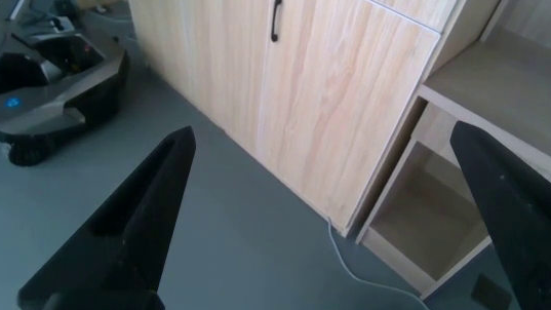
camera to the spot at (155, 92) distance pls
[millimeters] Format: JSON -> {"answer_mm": 1346}
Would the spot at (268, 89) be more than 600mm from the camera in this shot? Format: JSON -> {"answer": true}
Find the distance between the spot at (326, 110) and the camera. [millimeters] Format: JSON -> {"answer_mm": 826}
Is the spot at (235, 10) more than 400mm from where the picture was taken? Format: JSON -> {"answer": true}
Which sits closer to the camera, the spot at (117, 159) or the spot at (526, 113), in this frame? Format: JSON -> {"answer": "spot at (526, 113)"}
